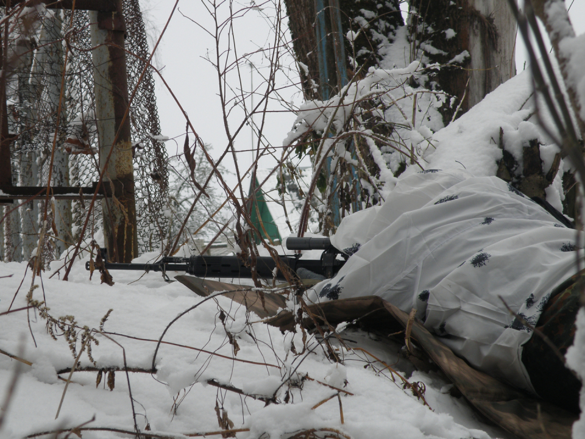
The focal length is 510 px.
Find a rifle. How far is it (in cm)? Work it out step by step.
Position in the image: (239, 265)
Opposite edges: (87, 269), (347, 258)
Span in pixels = √((347 − 87)² + (269 − 258)²) = 260 px
Real span ≈ 95.9 cm
Distance = focal length × real span / span in pixels = 510 × 95.9 / 260 = 188.1 cm
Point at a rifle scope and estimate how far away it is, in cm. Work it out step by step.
Position in the image: (308, 243)
Opposite edges: (285, 242), (330, 243)
Span in pixels = √((330 − 285)² + (243 − 242)²) = 45 px
Real span ≈ 15.6 cm
Distance = focal length × real span / span in pixels = 510 × 15.6 / 45 = 176.8 cm
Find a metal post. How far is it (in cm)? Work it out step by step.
Position in the image: (109, 132)
Opposite edges: (105, 13), (124, 261)
Span in pixels = √((124 − 105)² + (261 − 13)²) = 249 px
Real span ≈ 110.9 cm
Distance = focal length × real span / span in pixels = 510 × 110.9 / 249 = 227.1 cm
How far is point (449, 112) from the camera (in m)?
3.081
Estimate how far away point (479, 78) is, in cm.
321.1
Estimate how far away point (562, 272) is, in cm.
127.4
